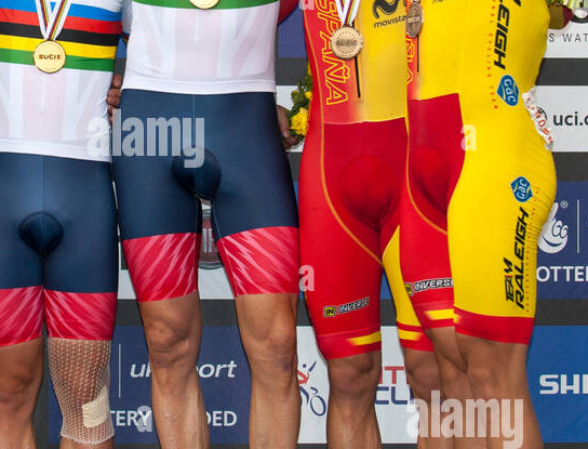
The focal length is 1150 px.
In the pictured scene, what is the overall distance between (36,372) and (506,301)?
1.37 meters

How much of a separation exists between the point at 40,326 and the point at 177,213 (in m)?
0.53

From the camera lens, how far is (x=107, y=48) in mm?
3435

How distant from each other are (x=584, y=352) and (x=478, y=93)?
4.89 ft

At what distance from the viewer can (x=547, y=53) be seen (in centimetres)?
426

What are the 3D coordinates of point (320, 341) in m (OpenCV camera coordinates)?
(0.07, 0.34, 3.44)

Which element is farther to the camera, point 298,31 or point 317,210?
point 298,31

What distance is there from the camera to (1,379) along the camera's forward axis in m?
3.34

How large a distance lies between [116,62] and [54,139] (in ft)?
1.73

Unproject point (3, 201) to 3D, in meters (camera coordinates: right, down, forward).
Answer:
(-0.85, -0.07, 3.30)

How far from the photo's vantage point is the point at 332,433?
3.51m

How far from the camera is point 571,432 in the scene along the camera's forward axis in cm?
425

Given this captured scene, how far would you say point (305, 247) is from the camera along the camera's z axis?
340cm

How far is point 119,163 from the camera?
339 centimetres

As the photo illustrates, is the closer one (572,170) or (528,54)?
(528,54)

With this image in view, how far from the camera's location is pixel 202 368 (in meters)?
4.15

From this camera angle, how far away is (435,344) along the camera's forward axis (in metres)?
3.32

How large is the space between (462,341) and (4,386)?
1.32 meters

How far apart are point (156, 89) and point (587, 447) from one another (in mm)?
2062

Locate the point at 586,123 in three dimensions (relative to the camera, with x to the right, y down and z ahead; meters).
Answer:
(1.03, -0.36, 4.26)
